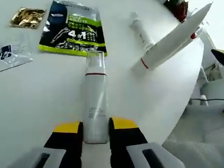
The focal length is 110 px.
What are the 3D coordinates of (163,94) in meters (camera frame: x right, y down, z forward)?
(0.122, 0.027, 0.247)

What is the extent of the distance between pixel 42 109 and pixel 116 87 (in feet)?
0.393

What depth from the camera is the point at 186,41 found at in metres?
0.162

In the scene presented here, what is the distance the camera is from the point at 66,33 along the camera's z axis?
0.571 feet

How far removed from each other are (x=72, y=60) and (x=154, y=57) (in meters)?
0.132

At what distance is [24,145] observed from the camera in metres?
0.095

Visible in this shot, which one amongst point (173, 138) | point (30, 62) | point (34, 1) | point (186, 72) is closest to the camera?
point (30, 62)

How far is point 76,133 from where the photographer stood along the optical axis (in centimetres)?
8.3

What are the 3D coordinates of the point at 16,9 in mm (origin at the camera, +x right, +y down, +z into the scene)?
(-199, -152, 134)

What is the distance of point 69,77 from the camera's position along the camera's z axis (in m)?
0.155

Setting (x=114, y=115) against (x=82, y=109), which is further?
(x=114, y=115)

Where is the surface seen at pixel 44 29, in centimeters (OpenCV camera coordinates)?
(-11.6, -9.4, 15.3)

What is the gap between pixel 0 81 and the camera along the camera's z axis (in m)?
0.098

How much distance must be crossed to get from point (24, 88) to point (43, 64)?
4.6 cm

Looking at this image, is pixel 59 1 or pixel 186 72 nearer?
pixel 59 1

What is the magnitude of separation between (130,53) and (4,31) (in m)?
0.261

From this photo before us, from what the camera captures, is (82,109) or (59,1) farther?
(59,1)

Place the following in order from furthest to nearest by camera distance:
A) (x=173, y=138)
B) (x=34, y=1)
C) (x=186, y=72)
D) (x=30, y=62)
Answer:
1. (x=186, y=72)
2. (x=173, y=138)
3. (x=34, y=1)
4. (x=30, y=62)

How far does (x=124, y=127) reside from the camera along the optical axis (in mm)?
88

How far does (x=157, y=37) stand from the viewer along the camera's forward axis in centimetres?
33.4

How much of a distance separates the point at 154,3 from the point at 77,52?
66.5 cm

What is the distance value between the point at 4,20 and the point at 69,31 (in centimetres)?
14.5

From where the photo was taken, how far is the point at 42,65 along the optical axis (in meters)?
0.140
